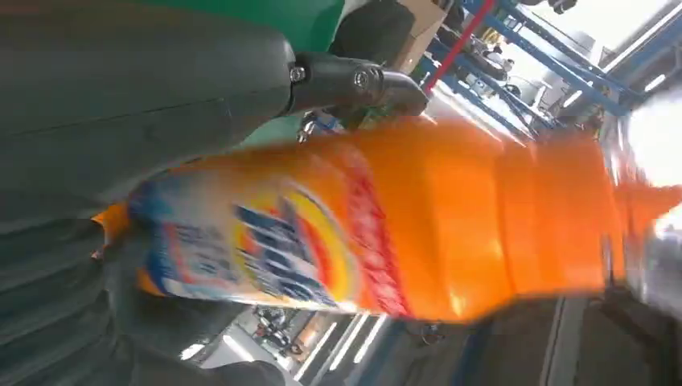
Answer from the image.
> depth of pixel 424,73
236 cm
